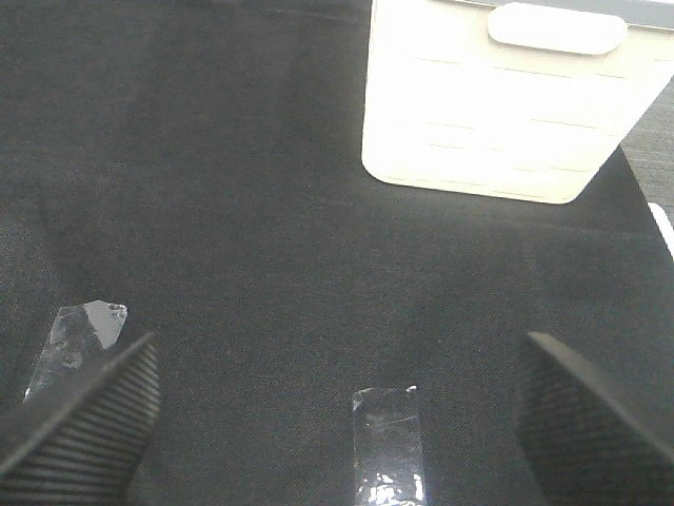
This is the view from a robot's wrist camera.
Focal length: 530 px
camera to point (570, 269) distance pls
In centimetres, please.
45.8 cm

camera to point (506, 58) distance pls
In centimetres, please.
38.3 cm

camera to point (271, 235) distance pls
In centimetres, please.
45.0 cm

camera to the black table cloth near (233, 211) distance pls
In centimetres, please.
46.2 cm

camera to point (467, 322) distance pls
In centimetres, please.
41.4 cm

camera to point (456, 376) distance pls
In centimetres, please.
38.5 cm

